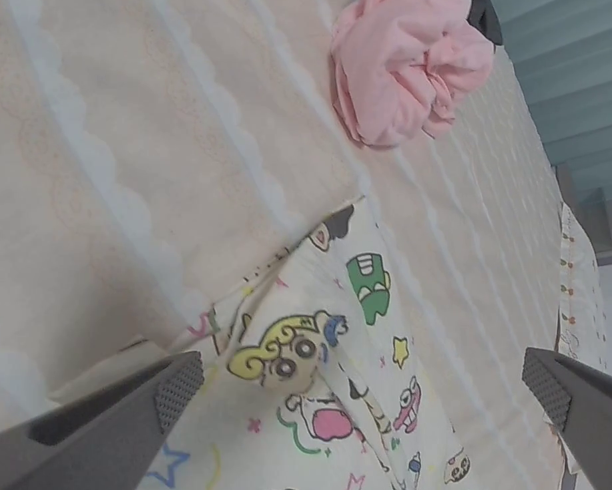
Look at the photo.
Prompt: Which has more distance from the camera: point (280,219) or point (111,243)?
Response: point (280,219)

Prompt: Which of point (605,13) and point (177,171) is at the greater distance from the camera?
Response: point (605,13)

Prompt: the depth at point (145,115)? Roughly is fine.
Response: 0.16 m

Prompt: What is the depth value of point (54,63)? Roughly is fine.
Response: 0.13 m

